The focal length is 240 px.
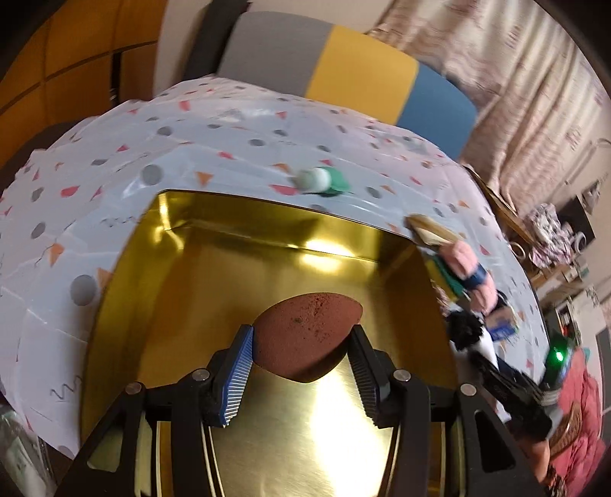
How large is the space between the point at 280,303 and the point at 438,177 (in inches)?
25.58

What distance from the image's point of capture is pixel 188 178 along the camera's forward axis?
26.1cm

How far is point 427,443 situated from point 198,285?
0.198 metres

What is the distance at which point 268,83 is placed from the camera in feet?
2.280

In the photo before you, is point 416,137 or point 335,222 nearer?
point 335,222

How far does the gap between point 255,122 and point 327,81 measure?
50.4 cm

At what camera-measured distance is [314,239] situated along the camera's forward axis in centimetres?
24.4

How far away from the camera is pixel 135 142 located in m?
0.288

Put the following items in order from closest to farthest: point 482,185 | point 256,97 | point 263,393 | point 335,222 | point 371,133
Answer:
point 263,393, point 335,222, point 256,97, point 371,133, point 482,185

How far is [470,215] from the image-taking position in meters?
0.494

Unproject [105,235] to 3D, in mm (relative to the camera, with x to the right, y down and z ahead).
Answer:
(-209, -34, 187)

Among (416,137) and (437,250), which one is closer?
(437,250)

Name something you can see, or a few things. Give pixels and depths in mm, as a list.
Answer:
- brown egg-shaped sponge (306, 337): 111 mm

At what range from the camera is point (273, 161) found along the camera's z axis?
338mm

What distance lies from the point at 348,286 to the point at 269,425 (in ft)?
0.514

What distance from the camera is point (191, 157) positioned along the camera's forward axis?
0.282 m

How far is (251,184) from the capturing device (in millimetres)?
289

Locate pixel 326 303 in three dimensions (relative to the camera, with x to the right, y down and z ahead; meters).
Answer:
(0.015, 0.020, 0.131)
